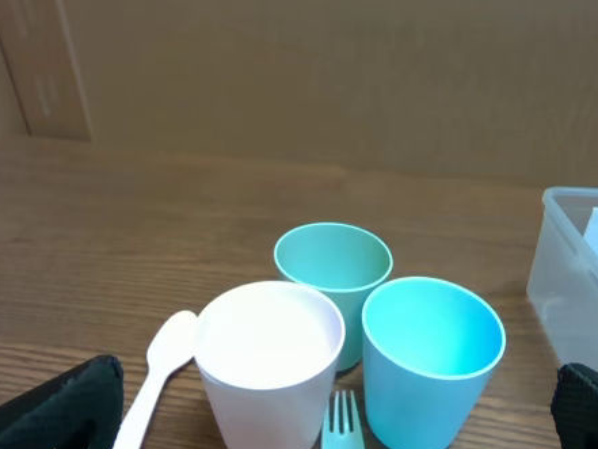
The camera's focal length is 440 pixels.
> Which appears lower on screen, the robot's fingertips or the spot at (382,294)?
the robot's fingertips
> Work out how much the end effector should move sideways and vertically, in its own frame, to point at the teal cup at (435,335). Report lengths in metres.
right: 0.060 metres, then down: 0.114 metres
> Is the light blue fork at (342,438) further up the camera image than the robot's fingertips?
no
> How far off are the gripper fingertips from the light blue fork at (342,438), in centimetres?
18.8 centimetres
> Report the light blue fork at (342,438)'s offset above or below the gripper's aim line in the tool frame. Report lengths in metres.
down: 0.156 metres
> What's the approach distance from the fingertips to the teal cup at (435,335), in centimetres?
14.8 centimetres
